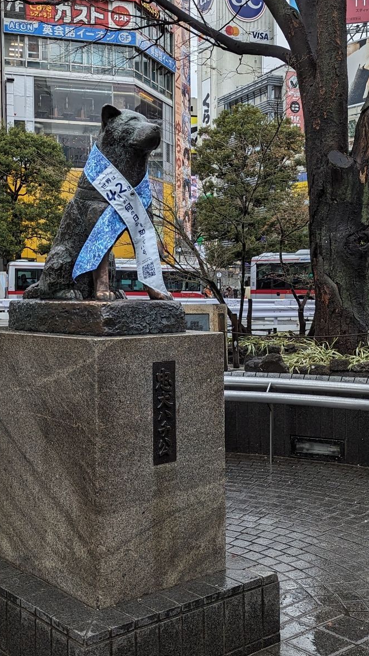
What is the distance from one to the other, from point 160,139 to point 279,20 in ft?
25.8

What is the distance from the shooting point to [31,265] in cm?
2892

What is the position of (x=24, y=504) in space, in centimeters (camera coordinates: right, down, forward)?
(-81, 89, 358)

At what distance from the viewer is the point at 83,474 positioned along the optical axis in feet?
10.3

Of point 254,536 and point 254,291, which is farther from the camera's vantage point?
point 254,291

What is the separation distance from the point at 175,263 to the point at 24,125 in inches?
1148

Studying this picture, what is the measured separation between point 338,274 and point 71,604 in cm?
710

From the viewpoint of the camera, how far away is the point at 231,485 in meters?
6.47

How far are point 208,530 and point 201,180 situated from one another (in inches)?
673

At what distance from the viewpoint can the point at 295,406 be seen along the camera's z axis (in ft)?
24.3

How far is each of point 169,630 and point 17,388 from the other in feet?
4.38

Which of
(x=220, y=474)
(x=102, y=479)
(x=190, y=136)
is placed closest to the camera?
(x=102, y=479)

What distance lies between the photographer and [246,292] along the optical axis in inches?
1463

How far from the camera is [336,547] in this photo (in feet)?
16.0

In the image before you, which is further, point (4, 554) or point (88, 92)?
point (88, 92)

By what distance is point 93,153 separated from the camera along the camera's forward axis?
12.0 ft

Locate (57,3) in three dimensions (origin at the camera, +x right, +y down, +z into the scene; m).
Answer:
(-1.85, -4.77, 10.04)

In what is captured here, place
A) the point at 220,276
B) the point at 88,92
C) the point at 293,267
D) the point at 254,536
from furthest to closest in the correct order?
the point at 88,92 > the point at 220,276 > the point at 293,267 > the point at 254,536

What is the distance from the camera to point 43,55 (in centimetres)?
4162

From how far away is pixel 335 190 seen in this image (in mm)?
9527

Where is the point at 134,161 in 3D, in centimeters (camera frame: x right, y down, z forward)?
(-26, -88, 369)

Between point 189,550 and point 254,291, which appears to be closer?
point 189,550

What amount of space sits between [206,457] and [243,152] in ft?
46.8
